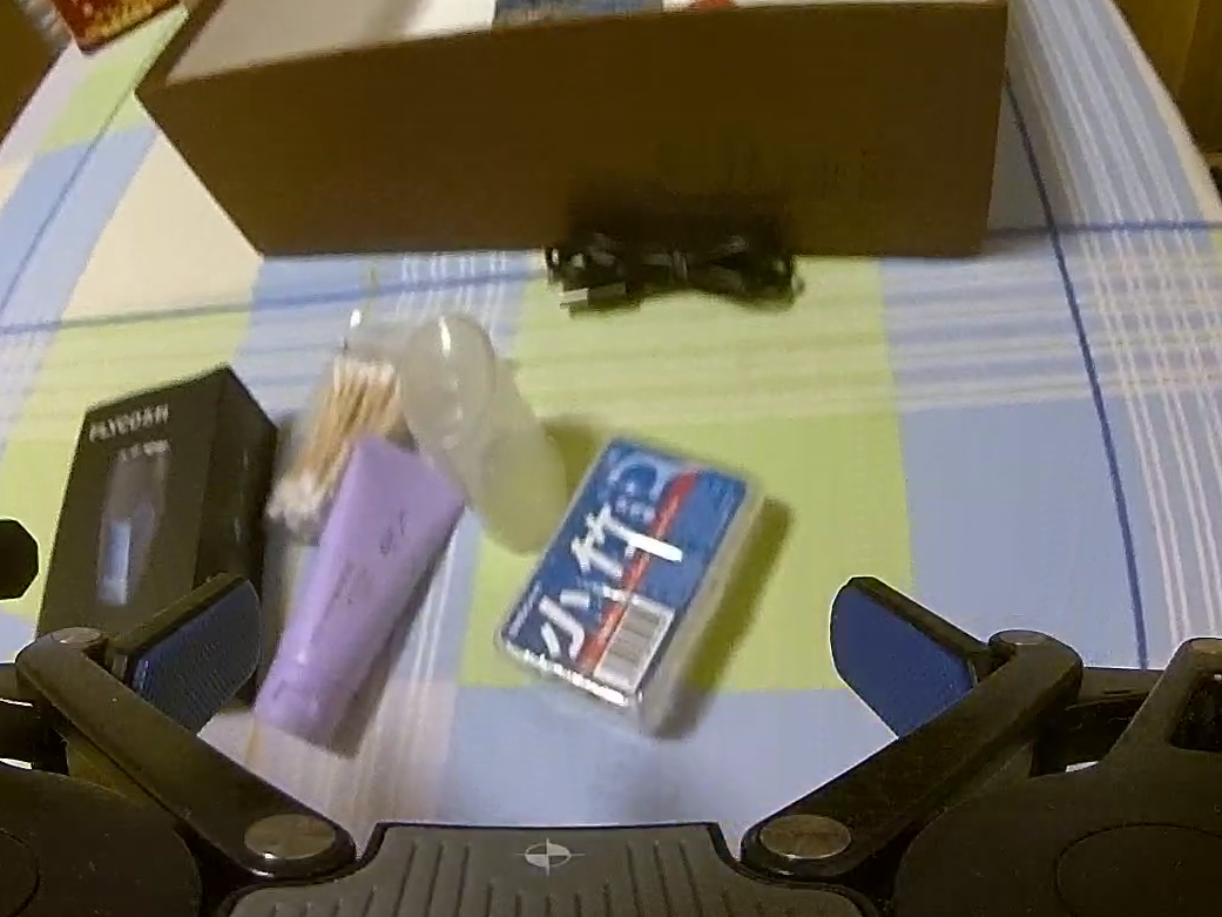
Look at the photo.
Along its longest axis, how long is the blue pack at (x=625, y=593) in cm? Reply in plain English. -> About 7.9 cm.
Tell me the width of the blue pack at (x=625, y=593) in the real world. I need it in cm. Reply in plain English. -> Best guess: 5.4 cm.
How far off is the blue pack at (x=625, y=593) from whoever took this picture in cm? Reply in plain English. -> 25.2 cm.
